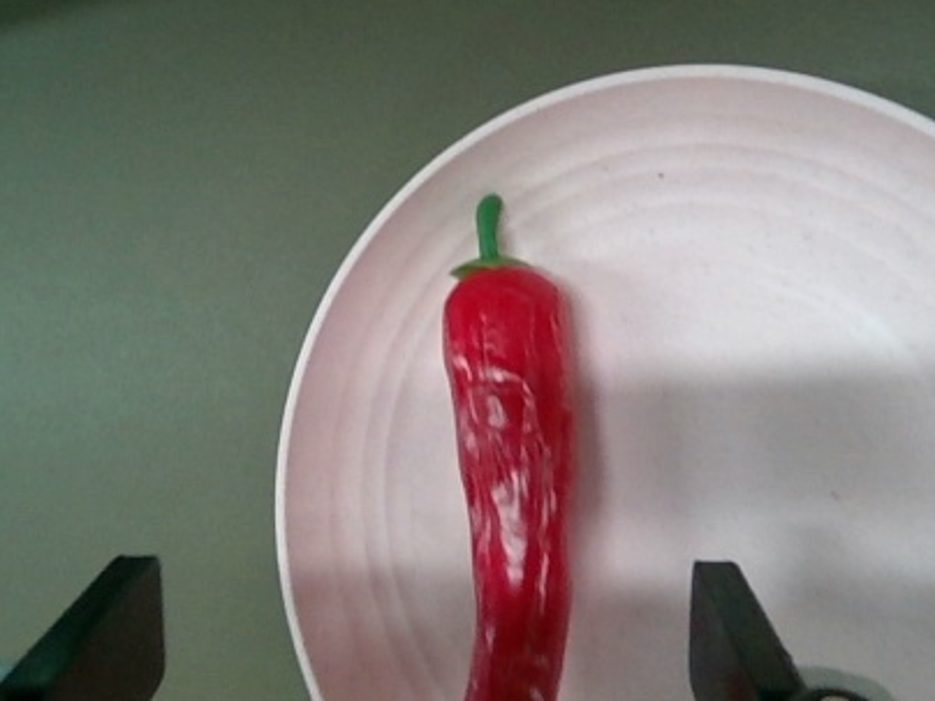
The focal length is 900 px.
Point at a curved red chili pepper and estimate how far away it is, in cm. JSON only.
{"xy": [514, 484], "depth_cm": 20.1}
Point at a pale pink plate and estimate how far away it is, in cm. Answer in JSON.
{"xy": [850, 371], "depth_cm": 19.5}
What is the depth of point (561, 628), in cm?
20.1
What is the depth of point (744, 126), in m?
0.20
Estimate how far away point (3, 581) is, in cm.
30.2
